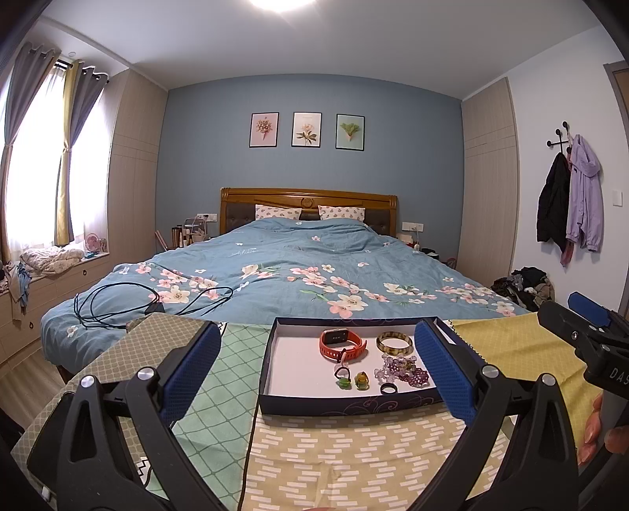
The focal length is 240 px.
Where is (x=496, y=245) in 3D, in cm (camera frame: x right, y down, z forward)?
(169.6, -7.7, 182.7)

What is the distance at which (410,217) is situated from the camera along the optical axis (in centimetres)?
246.7

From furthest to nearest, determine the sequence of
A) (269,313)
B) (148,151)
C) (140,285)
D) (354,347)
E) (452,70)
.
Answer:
(148,151) > (452,70) > (140,285) > (269,313) > (354,347)

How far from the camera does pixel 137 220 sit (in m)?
2.109

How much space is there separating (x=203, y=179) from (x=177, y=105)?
1.108 metres

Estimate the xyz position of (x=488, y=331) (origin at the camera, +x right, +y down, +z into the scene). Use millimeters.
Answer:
(351, 161, 384)

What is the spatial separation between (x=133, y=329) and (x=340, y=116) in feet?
8.432

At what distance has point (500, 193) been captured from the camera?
5.727 ft

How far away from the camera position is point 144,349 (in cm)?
28.2

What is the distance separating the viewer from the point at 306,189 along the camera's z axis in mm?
2409

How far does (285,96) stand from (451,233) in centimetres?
241.9

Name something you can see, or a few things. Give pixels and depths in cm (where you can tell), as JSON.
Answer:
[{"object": "shallow dark-blue box", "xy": [271, 397], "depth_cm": 21.1}, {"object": "blue floral quilt", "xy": [299, 275], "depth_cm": 84.8}, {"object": "orange smartwatch", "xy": [341, 343], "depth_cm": 37.7}, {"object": "yellow ring", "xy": [361, 380]}, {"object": "black ring", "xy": [388, 389]}, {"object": "brown-yellow bangle", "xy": [394, 342]}]

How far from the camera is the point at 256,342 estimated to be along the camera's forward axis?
1.182ft

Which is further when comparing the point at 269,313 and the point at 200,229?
the point at 200,229

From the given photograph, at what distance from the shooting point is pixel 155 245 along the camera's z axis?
2489 millimetres

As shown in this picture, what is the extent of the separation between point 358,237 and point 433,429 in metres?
1.784

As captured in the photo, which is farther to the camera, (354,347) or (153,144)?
(153,144)

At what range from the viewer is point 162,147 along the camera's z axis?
7.521 feet
